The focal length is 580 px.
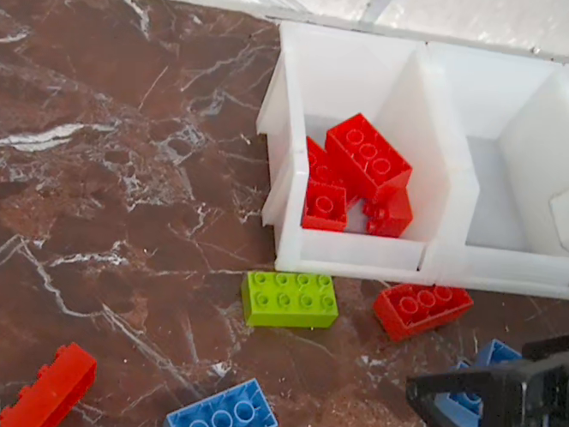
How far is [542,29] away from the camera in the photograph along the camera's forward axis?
73.1 centimetres

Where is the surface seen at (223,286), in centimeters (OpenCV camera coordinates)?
(-4.7, 5.1, 42.3)

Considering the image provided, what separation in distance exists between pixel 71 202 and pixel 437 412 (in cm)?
28.5

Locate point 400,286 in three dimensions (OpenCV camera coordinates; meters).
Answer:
(0.081, 0.053, 0.447)

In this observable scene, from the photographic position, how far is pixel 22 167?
42.5cm

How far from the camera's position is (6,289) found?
36.6 cm

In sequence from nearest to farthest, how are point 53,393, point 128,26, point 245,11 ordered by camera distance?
point 53,393
point 128,26
point 245,11

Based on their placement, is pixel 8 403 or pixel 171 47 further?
pixel 171 47

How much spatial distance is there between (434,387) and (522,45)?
52.6cm

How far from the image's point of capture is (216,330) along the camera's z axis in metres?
0.40

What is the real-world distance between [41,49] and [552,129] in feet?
1.42

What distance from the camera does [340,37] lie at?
49.6 centimetres

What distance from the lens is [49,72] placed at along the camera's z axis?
1.598 ft

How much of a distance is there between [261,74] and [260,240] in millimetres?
175

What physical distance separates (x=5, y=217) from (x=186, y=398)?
7.16 inches

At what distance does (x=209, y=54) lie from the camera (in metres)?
0.56

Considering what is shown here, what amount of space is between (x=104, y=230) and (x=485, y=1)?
48.2cm

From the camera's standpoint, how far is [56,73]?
489 mm

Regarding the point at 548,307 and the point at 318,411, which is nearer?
the point at 318,411

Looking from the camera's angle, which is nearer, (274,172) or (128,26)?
(274,172)

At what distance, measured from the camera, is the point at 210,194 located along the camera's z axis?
468mm

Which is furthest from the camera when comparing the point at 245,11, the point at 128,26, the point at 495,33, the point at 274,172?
the point at 495,33

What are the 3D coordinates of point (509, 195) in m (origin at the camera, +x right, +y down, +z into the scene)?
(0.190, -0.010, 0.567)
